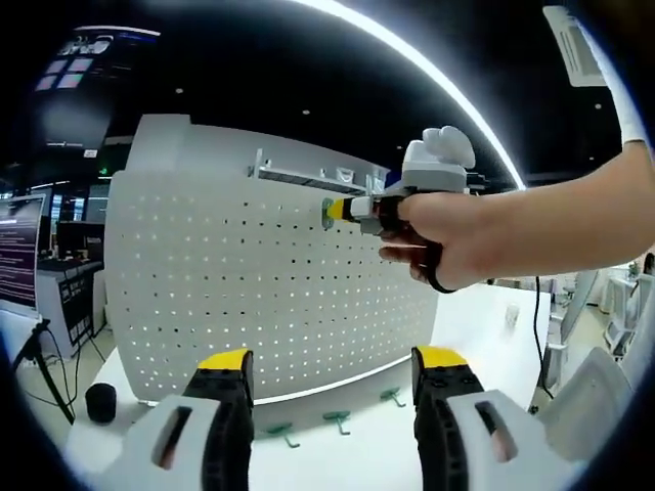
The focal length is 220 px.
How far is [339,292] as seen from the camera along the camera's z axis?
36.7 centimetres

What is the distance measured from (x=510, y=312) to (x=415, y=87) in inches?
96.23

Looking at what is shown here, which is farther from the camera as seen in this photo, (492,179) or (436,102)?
(492,179)

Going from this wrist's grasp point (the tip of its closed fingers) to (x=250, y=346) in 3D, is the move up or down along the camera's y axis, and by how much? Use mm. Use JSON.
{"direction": "down", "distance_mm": 96}

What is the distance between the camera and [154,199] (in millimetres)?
210

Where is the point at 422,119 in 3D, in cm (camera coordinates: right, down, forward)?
(125.0, -178.5, 237.3)

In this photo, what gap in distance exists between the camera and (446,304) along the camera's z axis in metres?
1.032

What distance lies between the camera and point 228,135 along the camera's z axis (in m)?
2.397

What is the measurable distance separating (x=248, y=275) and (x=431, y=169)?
0.262 meters

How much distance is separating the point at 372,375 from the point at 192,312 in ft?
1.258

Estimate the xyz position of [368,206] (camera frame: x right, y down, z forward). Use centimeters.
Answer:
(4.0, -4.5, 21.9)

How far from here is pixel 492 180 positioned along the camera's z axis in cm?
372.2

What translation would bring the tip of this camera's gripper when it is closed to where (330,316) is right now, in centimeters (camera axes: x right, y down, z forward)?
(0.2, 6.4, 23.6)

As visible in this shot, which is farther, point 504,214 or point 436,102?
point 436,102

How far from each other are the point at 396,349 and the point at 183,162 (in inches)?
115.16

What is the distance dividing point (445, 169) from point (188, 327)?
365 millimetres

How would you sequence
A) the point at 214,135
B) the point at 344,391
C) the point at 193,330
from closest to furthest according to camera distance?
the point at 193,330, the point at 344,391, the point at 214,135

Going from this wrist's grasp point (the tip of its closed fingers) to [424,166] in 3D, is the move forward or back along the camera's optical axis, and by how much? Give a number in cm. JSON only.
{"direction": "forward", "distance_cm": 5.8}

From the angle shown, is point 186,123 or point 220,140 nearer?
point 186,123

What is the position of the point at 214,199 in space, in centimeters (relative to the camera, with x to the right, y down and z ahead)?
(-15.6, -6.7, 25.6)

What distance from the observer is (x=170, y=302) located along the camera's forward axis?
0.229 meters

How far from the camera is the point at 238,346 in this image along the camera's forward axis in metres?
0.281

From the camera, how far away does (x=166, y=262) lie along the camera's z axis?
22.6 centimetres

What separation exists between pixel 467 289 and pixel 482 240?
163.6 cm

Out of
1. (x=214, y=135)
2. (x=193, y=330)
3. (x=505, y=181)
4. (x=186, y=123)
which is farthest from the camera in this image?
(x=505, y=181)

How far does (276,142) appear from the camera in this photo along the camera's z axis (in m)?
2.757

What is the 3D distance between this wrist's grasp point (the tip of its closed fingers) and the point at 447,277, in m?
0.106
